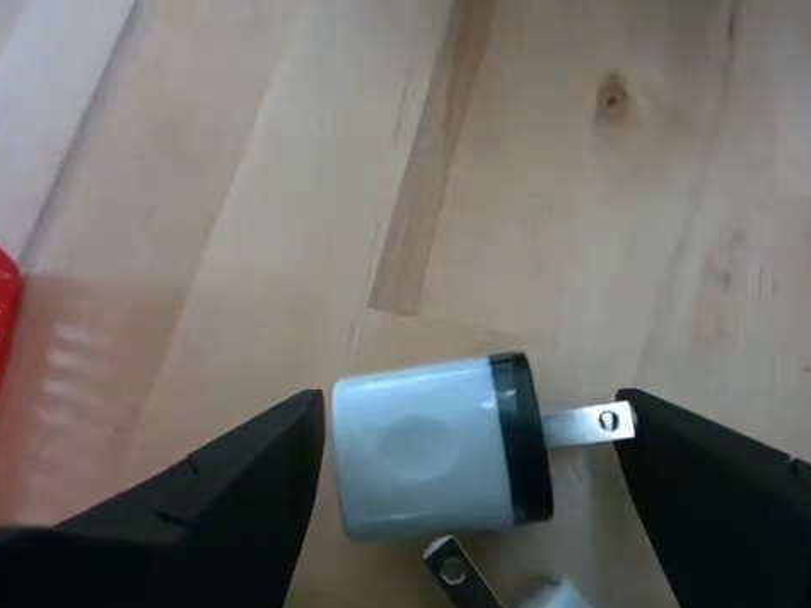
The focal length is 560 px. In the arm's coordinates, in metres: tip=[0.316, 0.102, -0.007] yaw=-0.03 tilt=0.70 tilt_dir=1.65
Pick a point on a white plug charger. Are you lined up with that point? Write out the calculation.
White plug charger: at (427, 448)
Going straight down, the gripper lands at: (474, 408)
Gap right in the picture ≈ -0.008 m
Gap up in the picture ≈ -0.010 m
Picture right, in the arm's axes = (cos(yaw), sin(yaw)) = (cos(-0.03), sin(-0.03)) = (1.000, -0.030)
Picture up, in the arm's axes = (-sin(yaw), cos(yaw)) = (0.030, 1.000)
Move = gap right * picture right + gap up * picture up = -0.008 * (1.000, -0.030) + (-0.010) * (0.030, 1.000) = (-0.008, -0.010) m
Goal = tip + move = (0.316, 0.102) + (-0.008, -0.010) = (0.308, 0.092) m
Length of the move = sqrt((-0.008)^2 + (-0.010)^2) = 0.013 m
Lined up (within 0.02 m)? 0.013 < 0.02, so yes
